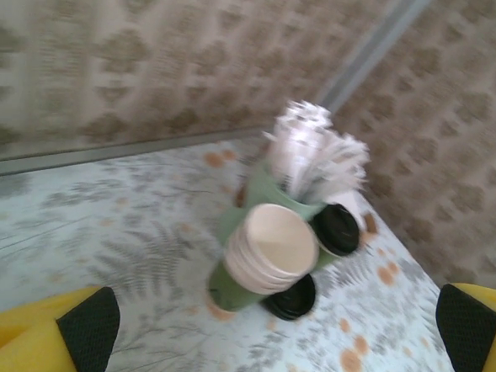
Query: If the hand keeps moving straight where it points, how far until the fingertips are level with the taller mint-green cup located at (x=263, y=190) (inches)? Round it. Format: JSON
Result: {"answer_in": 12}
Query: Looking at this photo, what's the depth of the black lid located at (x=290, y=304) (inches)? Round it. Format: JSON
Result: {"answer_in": 19}
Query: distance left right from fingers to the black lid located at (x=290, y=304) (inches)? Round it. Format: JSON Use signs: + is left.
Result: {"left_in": -1}
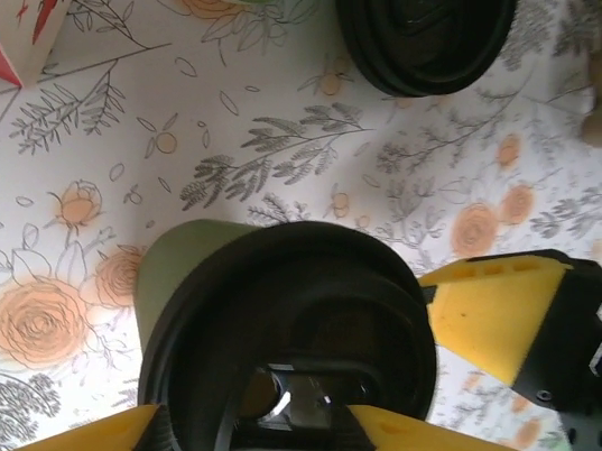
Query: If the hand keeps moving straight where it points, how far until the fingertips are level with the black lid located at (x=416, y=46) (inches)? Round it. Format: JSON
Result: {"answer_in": 7}
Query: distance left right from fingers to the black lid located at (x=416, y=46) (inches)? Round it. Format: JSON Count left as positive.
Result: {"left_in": -3}
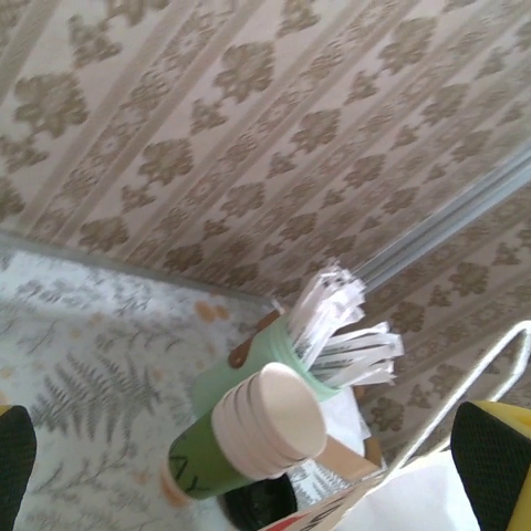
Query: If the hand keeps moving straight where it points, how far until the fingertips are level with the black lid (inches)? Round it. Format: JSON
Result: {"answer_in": 9}
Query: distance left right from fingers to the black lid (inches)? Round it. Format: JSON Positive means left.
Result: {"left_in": -1}
